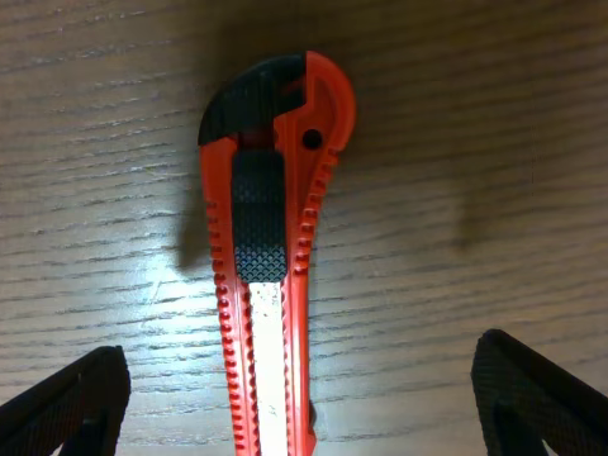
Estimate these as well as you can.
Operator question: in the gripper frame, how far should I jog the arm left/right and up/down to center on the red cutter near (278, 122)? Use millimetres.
left by 1, then up by 53

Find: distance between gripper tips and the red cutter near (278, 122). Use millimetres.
59

